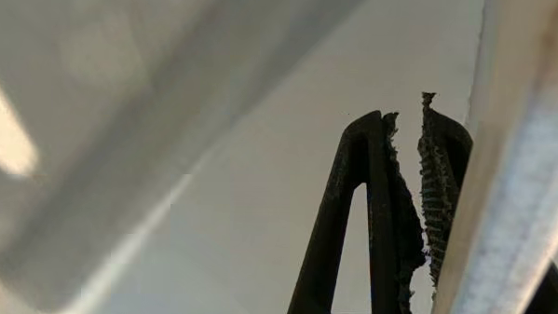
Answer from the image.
**Question:** Estimate the camera's range to point 55,113. Roughly is fine.
**Answer:** 0.32 m.

**Question:** Report the depth value at point 324,149. Roughly is fine.
**Answer:** 0.34 m.

**Question:** What depth would a depth sensor at the camera report for point 151,180? Roughly is fine.
**Answer:** 0.34 m.

**Question:** I'd like to know how much farther point 220,49 is than point 107,249 from where the camera is. Roughly is fine.
**Answer:** 0.05 m.

**Question:** Find the distance between point 444,54 and the camera. Roughly is fine.
**Answer:** 0.36 m.

**Question:** How far off is point 107,249 from point 55,113? Roughly is fine.
**Answer:** 0.07 m.

